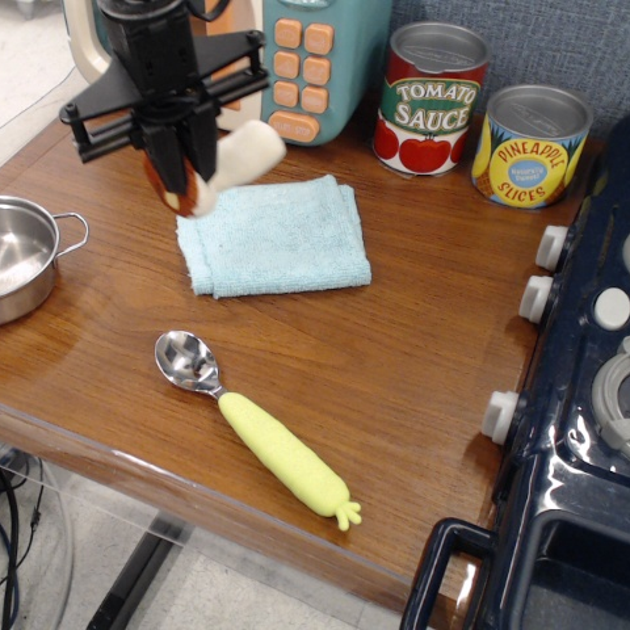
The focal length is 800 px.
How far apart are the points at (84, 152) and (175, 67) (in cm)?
6.0
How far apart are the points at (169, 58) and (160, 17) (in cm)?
2.8
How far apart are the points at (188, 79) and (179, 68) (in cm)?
0.8
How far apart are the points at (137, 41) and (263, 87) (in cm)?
8.0
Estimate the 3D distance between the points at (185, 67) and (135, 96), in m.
0.026
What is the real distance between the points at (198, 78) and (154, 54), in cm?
2.8
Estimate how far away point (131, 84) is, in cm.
37.3
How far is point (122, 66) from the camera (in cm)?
38.2
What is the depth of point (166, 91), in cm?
36.7
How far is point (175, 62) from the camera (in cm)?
35.9
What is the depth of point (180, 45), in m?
0.354
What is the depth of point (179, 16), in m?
0.343
